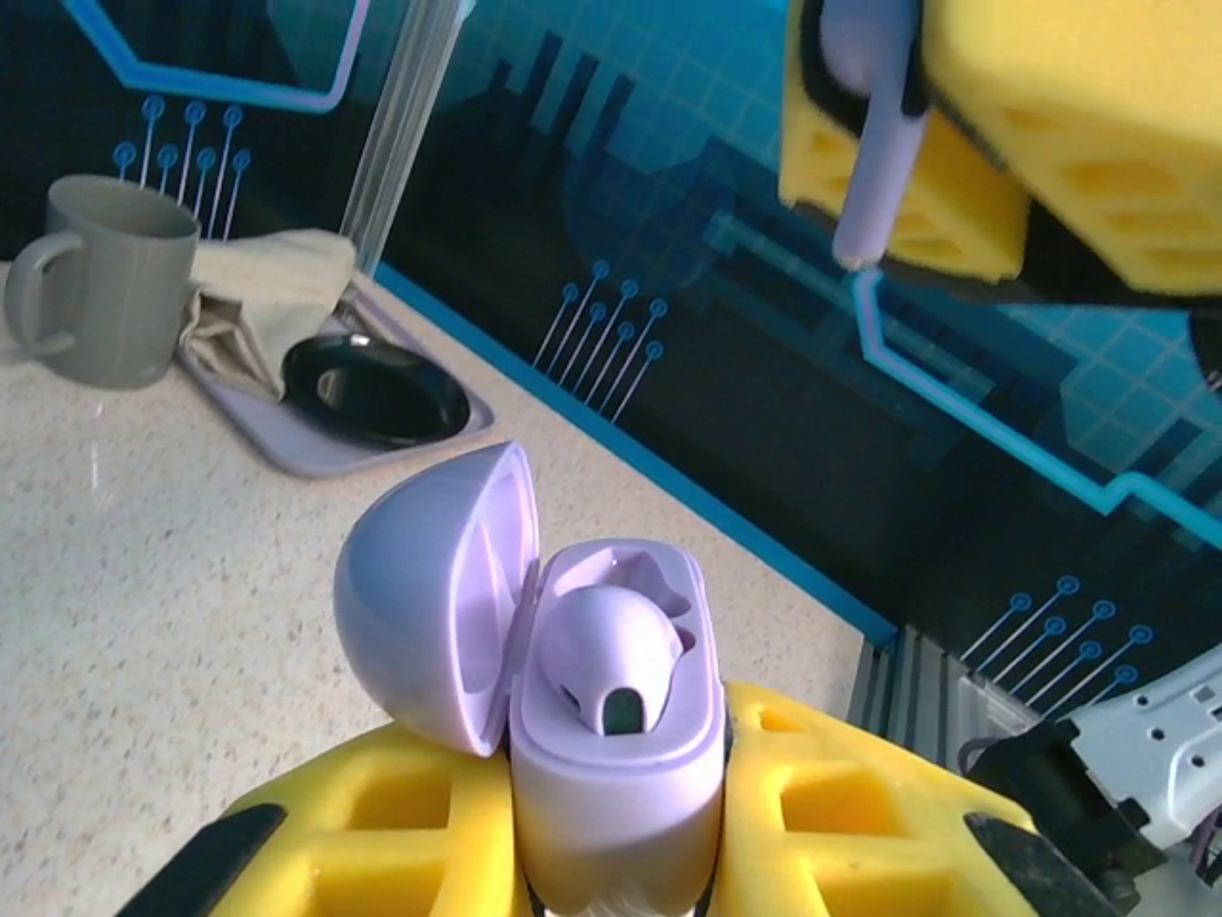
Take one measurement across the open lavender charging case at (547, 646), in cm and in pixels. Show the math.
True span ≈ 4.5 cm
Edge pixels: (409, 481), (715, 845)
Span in the image = sqrt((715 - 409)^2 + (845 - 481)^2) = 476 px
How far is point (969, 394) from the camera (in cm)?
66.0
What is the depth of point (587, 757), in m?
0.062
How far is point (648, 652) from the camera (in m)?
0.067
